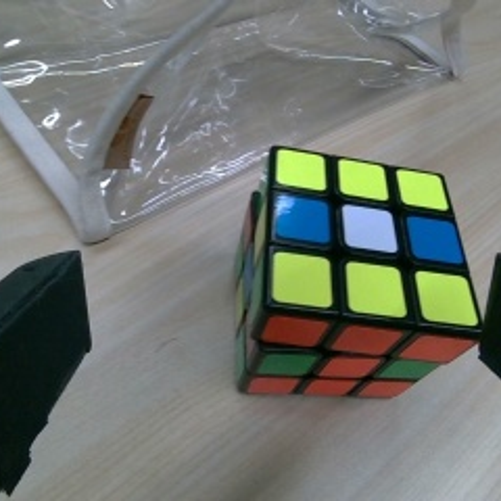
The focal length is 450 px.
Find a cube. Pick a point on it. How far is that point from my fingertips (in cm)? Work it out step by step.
Where the fingertips would meet: pixel (282, 280), depth: about 11.4 cm
Cube: pixel (355, 272), depth: about 11.6 cm
Forward = object depth - fingertip depth = 11.6 - 11.4 = 0.2 cm
Right of the fingertips: about 1.9 cm
Down from the fingertips: about -0.2 cm
Straight-line distance = sqrt(forward^2 + right^2 + down^2) = sqrt(0.2^2 + 1.9^2 + (-0.2)^2) = 1.9 cm
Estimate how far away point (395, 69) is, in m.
0.277
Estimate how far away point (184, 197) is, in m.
0.195
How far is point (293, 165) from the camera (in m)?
0.134
